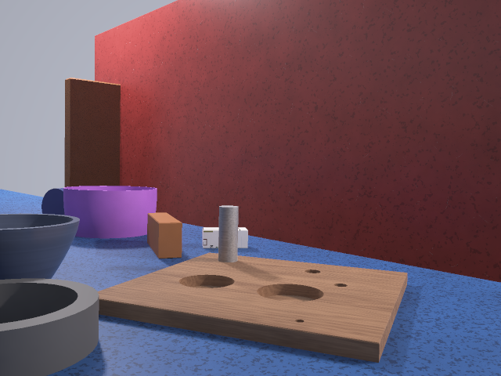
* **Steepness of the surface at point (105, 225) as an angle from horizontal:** 77 degrees
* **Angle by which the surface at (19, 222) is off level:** 75 degrees
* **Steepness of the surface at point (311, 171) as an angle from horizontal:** 90 degrees
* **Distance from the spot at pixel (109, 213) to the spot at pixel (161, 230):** 14.4 cm
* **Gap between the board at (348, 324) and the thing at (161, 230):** 3.5 cm
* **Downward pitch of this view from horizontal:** 3 degrees
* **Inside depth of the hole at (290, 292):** 0.8 cm
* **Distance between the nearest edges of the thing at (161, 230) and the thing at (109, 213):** 4.4 cm
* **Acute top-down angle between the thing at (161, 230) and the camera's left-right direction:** 71 degrees
